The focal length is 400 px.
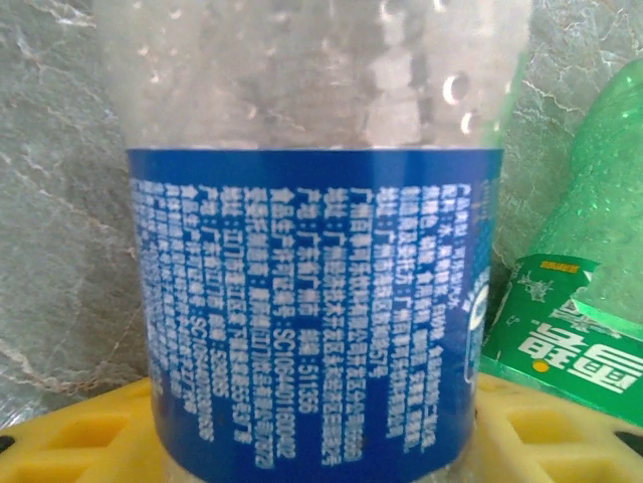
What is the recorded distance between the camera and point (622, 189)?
0.314 ft

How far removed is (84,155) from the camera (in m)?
0.081

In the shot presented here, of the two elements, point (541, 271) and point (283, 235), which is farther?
point (541, 271)

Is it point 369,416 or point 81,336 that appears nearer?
point 369,416

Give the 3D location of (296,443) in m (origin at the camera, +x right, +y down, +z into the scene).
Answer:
(-0.003, 0.027, 0.053)

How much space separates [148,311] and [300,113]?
0.038 metres

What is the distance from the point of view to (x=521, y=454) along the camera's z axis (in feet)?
0.187

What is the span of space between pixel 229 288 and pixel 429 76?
0.119 ft

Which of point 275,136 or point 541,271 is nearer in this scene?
point 275,136

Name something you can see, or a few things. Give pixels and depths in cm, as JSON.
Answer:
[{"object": "green bottle", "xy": [602, 201], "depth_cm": 9.8}, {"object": "blue label", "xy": [311, 251], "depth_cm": 4.8}]

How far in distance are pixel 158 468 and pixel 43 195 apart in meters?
0.057

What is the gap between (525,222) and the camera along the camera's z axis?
0.426 feet

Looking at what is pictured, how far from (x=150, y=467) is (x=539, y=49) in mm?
151

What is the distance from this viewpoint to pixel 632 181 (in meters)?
0.094

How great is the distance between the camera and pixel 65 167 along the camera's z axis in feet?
0.263

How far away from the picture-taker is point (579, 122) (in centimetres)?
13.4

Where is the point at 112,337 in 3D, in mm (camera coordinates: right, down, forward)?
(-45, 21, 87)

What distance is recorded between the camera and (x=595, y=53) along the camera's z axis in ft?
0.438
